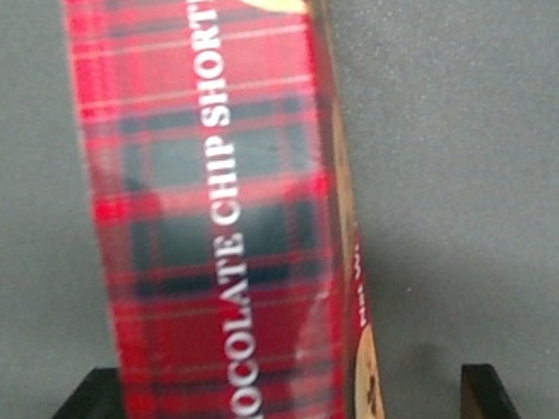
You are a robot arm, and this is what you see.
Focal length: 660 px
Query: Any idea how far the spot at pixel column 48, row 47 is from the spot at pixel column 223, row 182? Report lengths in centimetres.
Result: 11.7 cm
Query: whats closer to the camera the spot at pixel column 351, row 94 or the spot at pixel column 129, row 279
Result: the spot at pixel column 129, row 279
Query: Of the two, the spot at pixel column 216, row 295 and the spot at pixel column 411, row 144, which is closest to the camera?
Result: the spot at pixel column 216, row 295
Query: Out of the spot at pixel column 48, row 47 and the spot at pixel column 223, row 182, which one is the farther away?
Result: the spot at pixel column 48, row 47
